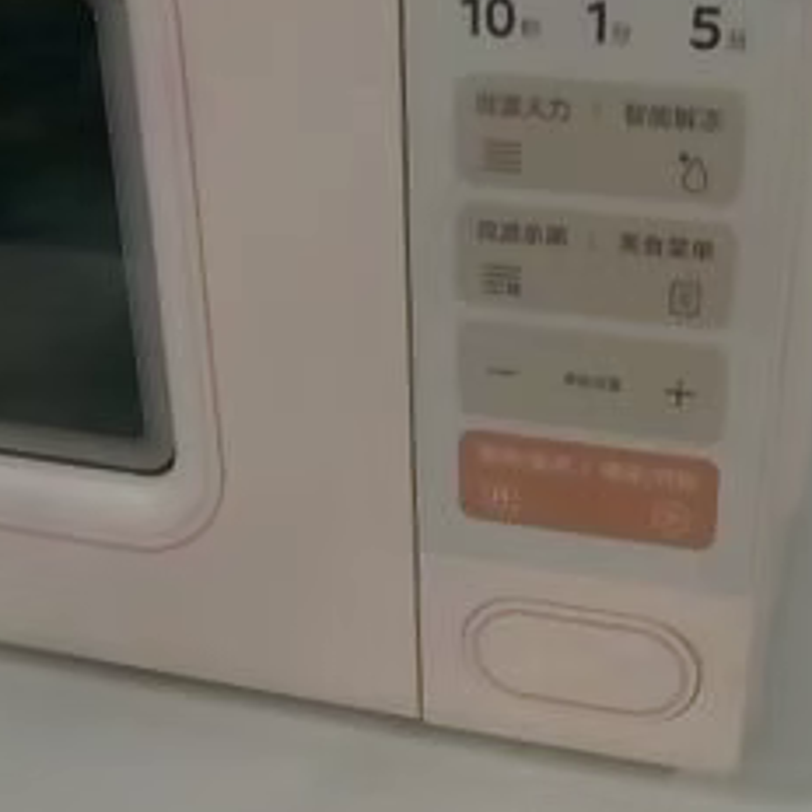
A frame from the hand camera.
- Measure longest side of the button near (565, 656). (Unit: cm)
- 5.7 centimetres.
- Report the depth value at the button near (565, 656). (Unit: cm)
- 33.3 centimetres.
